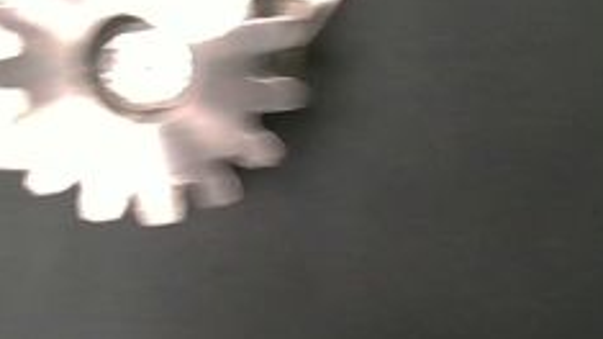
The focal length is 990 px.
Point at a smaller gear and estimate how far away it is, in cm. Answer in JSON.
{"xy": [160, 37], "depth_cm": 15.4}
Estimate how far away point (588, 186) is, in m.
0.19
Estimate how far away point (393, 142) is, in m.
0.19
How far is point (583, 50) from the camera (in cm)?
18.1
